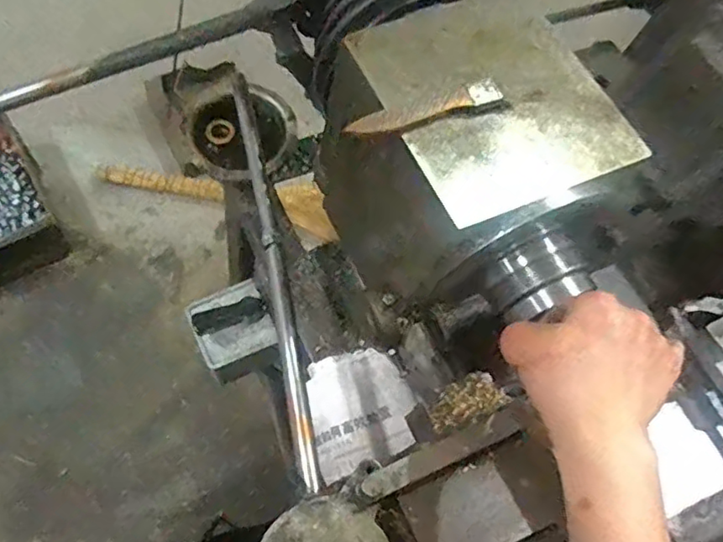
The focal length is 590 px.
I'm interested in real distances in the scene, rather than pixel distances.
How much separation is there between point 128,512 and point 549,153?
114.3 cm

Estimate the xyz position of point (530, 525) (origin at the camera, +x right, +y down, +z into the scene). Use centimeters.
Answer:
(12.2, 18.9, 45.3)

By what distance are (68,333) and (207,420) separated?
0.41 meters

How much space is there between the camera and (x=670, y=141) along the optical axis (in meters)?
0.59

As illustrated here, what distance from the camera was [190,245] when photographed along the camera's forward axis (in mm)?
1449

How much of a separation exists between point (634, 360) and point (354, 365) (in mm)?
322

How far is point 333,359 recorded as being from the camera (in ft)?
2.12

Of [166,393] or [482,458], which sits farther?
[166,393]

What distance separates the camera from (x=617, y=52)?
2.295ft

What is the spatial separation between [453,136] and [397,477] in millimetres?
246

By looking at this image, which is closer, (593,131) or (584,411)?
(584,411)

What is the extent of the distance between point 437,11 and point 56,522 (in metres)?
1.23

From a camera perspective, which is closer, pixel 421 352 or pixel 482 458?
pixel 482 458

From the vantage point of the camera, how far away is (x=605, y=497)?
0.32 metres

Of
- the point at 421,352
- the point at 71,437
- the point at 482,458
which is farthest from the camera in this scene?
the point at 71,437

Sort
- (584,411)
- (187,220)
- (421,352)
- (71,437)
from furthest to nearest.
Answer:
(187,220) → (71,437) → (421,352) → (584,411)

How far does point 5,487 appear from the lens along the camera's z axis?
3.828ft

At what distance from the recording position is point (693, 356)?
466 mm

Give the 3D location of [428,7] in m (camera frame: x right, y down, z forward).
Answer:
(0.048, -0.202, 0.472)

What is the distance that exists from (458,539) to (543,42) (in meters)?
0.37

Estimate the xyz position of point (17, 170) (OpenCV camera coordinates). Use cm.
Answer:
(-83.3, -24.4, 132.4)

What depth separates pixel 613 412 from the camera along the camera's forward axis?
342 mm

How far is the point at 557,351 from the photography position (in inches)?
14.37
